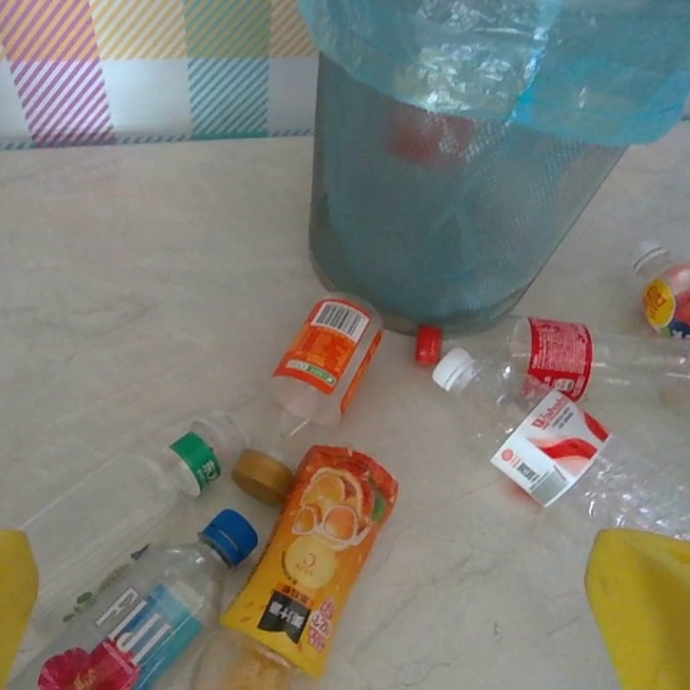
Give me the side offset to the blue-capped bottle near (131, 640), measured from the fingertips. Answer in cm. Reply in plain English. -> The lateral offset of the blue-capped bottle near (131, 640) from the gripper fingertips is 8.8 centimeters to the left.
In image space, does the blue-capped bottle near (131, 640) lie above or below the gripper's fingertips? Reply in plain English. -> In the camera image, the blue-capped bottle near (131, 640) is below the gripper's fingertips.
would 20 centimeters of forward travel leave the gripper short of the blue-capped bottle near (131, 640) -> No.
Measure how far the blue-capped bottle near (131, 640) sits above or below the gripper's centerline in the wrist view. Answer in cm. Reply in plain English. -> The vertical component of the blue-capped bottle near (131, 640)'s offset from the gripper axis, in the wrist image, is 18.2 centimeters down.
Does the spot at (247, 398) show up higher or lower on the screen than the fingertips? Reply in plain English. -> In the image, the spot at (247, 398) appears higher than the fingertips.
